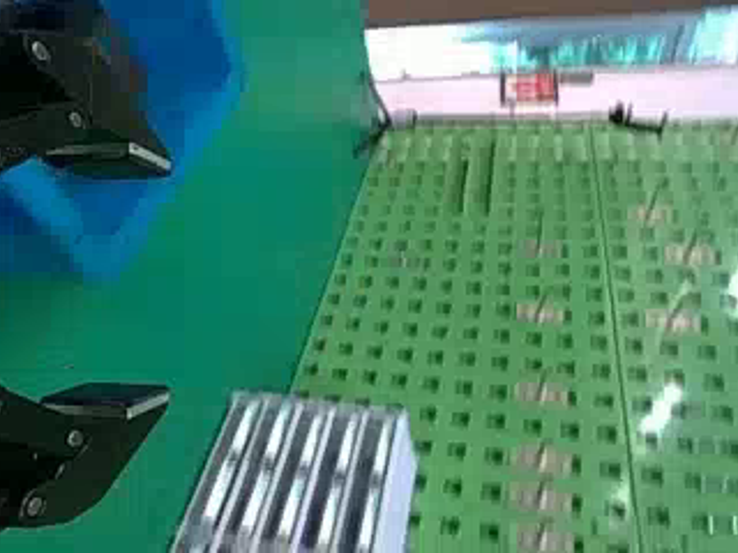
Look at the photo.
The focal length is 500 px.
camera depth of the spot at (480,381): 75.7 centimeters.
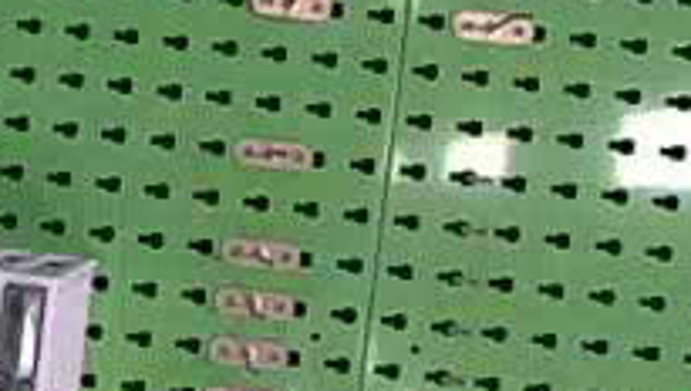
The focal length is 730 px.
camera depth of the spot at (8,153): 68.7 centimeters.
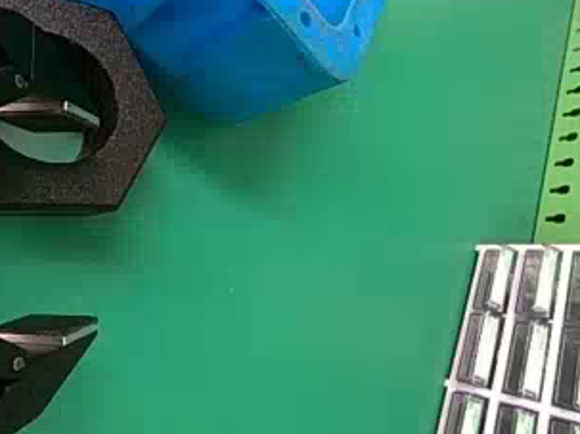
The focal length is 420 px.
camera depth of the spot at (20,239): 18.7 centimeters.
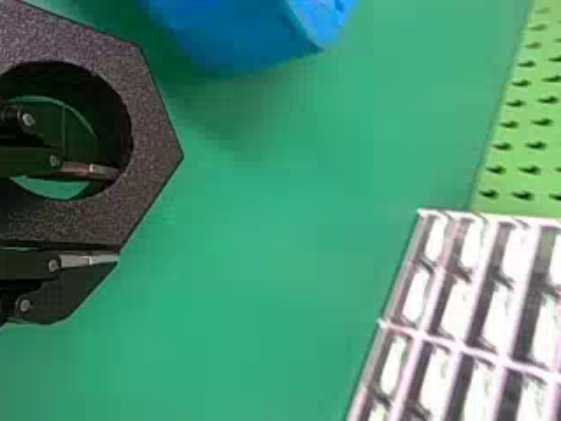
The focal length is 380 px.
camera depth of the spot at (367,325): 45.6 centimeters.
